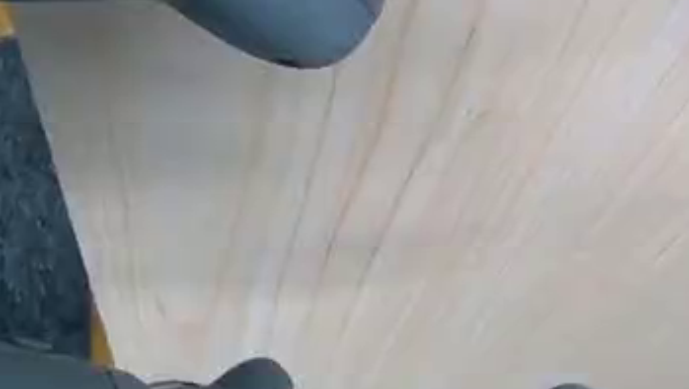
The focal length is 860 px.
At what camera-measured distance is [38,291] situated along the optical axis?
773mm

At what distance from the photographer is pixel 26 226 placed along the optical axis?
2.601 feet

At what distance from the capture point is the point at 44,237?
79.3 cm

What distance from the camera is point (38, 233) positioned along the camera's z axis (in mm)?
794

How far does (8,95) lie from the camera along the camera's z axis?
2.753 feet

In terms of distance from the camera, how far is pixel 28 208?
2.624 feet

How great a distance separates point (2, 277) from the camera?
0.77m
